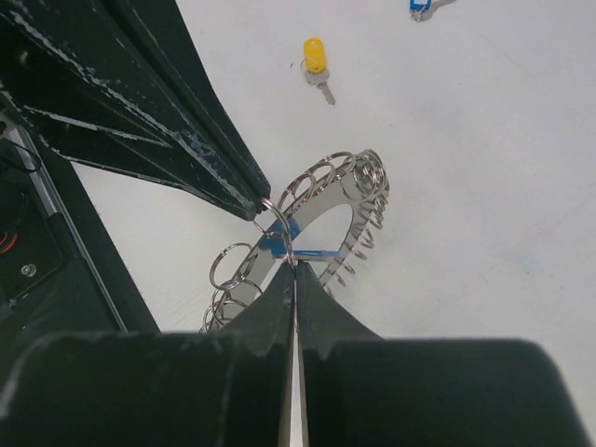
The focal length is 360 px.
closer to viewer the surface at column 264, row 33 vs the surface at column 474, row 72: the surface at column 474, row 72
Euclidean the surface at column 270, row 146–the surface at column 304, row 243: 11cm
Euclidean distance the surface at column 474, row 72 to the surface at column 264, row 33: 24cm
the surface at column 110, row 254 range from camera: 38cm
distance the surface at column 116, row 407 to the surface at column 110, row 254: 39cm
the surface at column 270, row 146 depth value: 38cm
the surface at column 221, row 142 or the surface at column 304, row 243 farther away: the surface at column 304, row 243
